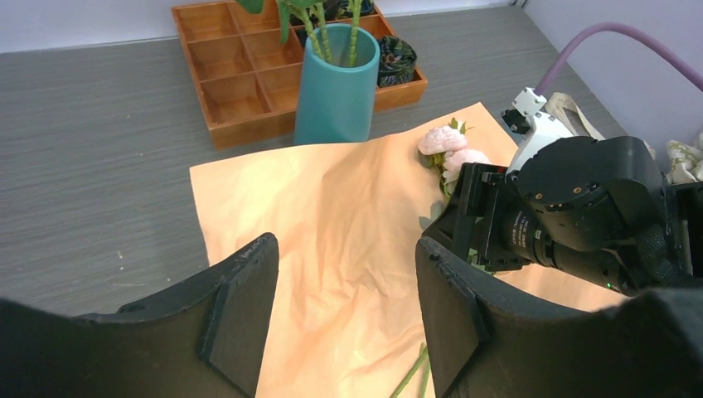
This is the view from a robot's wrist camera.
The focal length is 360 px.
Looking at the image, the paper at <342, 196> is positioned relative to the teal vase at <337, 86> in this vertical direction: down.
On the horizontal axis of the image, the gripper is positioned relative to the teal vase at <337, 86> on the right.
